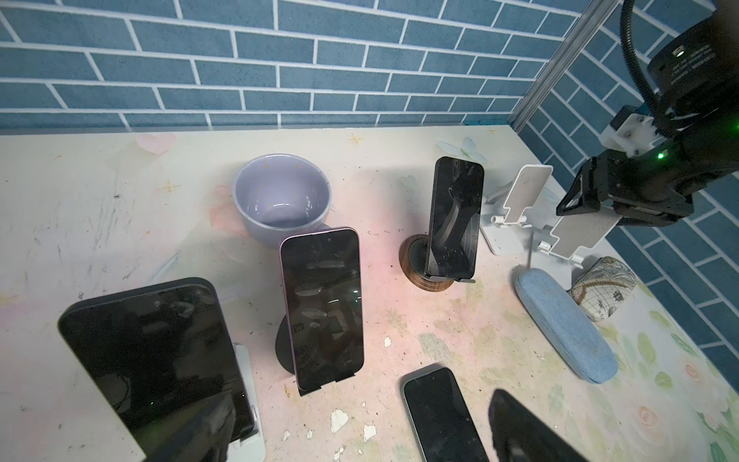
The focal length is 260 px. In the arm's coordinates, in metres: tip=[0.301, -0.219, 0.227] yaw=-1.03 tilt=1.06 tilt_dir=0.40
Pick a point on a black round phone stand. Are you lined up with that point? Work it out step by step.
Black round phone stand: at (281, 339)
Spot straight below the gripper: (307, 424)
Error right in the picture ~ -0.038 m
Error up in the picture ~ 0.080 m
Picture right, in the arm's axes = (cos(yaw), sin(yaw)) = (cos(-1.03), sin(-1.03)) = (0.515, -0.857)
Picture up, in the arm's axes = (-sin(yaw), cos(yaw)) = (0.857, 0.515)
Move = error right * picture right + error up * picture up = -0.038 * (0.515, -0.857) + 0.080 * (0.857, 0.515) = (0.049, 0.074) m
Goal = tip + move = (0.301, -0.219) + (0.049, 0.074) = (0.350, -0.145) m
Distance to move = sqrt(0.049**2 + 0.074**2) = 0.089 m
Lined up (within 0.02 m)? 0.089 >= 0.02, so no
